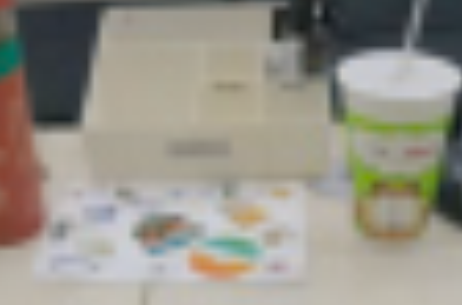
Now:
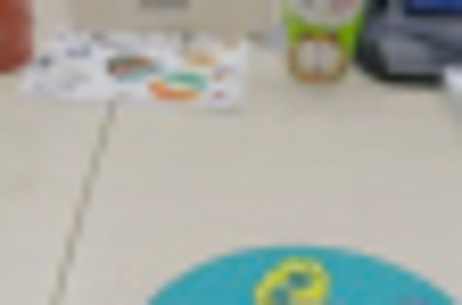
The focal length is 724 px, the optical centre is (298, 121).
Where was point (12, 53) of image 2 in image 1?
[19, 223]
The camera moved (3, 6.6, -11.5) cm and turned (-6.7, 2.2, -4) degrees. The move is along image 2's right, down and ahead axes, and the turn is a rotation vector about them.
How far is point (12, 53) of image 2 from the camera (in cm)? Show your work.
Match in image 1: (19, 223)
Lens distortion: too large to triangulate
Depth by eye ~ 65.9 cm
